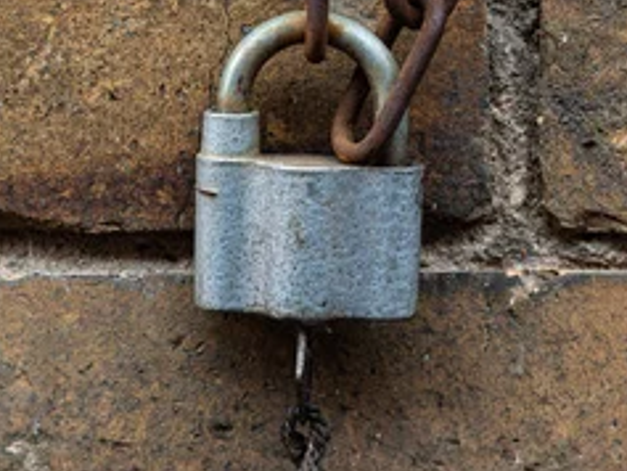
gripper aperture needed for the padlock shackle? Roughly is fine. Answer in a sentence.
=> To grasp the padlock shackle, the gripper must open about 4 cm.
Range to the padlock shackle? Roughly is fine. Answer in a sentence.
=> The padlock shackle sits 59 cm from the camera.
